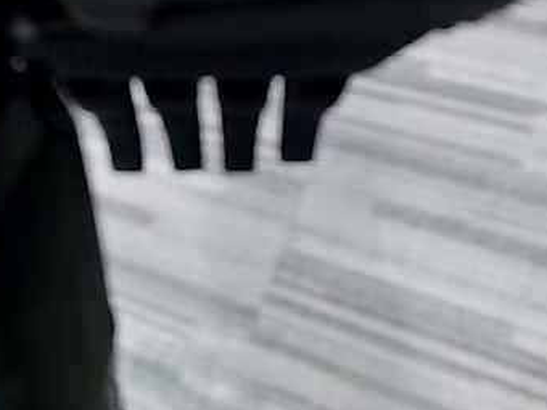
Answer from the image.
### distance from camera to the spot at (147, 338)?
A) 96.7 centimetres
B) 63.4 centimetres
B) 63.4 centimetres

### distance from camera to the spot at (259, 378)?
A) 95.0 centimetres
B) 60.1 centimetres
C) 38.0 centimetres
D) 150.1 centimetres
B) 60.1 centimetres

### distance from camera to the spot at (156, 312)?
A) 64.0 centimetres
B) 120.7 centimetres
A) 64.0 centimetres

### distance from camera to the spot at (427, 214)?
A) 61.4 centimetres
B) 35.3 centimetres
A) 61.4 centimetres

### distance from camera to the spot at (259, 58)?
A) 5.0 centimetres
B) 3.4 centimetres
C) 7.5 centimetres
C) 7.5 centimetres

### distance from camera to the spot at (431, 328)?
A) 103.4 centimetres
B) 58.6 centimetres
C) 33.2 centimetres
B) 58.6 centimetres

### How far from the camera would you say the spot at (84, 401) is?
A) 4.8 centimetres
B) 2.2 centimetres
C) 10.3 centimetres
C) 10.3 centimetres

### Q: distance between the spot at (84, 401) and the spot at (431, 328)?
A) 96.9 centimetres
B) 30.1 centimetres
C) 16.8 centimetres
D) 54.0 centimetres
D) 54.0 centimetres

